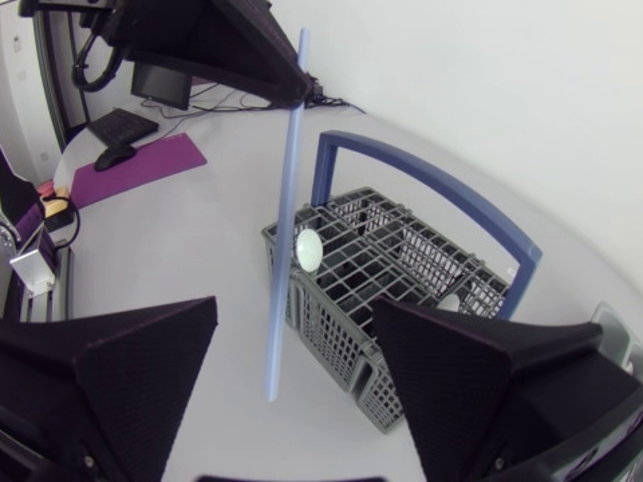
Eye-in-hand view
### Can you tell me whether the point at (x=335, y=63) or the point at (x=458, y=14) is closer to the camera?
the point at (x=458, y=14)

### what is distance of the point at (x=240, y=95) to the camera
about 1104 mm

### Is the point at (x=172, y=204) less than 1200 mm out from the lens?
yes

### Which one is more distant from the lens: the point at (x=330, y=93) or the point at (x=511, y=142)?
the point at (x=330, y=93)

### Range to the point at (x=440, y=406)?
about 65 mm

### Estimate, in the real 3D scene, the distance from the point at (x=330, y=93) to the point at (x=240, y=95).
about 365 mm

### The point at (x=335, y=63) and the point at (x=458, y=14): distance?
about 545 mm

